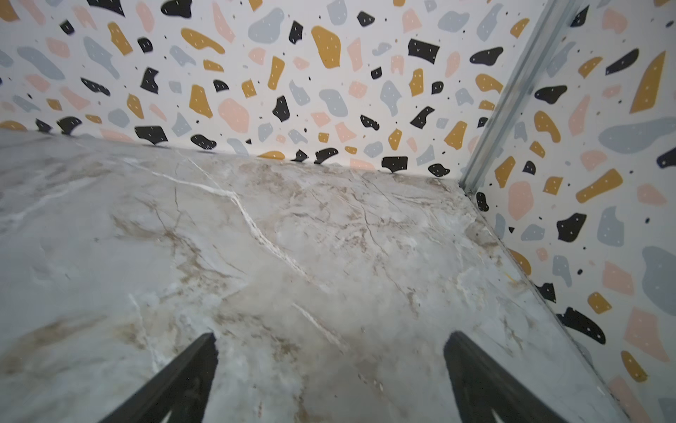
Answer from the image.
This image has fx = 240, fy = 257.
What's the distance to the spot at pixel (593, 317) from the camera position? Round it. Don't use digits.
Twenty-nine centimetres
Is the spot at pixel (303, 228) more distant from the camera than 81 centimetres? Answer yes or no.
No
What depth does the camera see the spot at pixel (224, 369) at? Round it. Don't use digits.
Twenty centimetres
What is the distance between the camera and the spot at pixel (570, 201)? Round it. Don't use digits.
Thirty-three centimetres
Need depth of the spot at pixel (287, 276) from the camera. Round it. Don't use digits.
Twenty-seven centimetres
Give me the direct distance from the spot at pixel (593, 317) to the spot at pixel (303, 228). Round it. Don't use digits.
Thirty-eight centimetres
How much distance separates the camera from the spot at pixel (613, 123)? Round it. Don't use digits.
Twenty-nine centimetres
